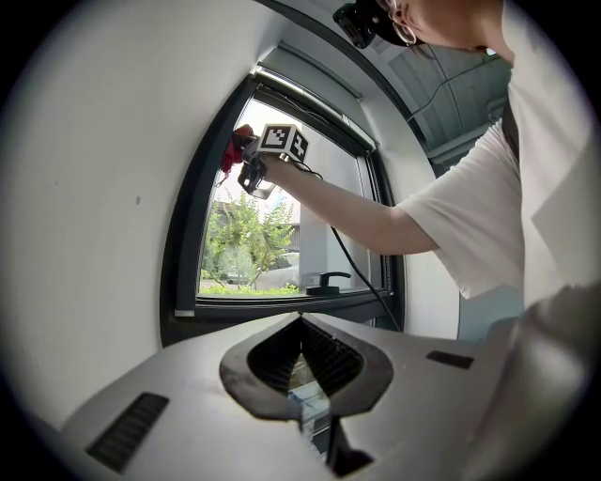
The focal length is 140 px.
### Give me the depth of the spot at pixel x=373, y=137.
Roughly 636 millimeters

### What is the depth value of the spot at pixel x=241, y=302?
Roughly 247 millimeters

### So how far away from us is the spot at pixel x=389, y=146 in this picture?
Roughly 630 millimeters

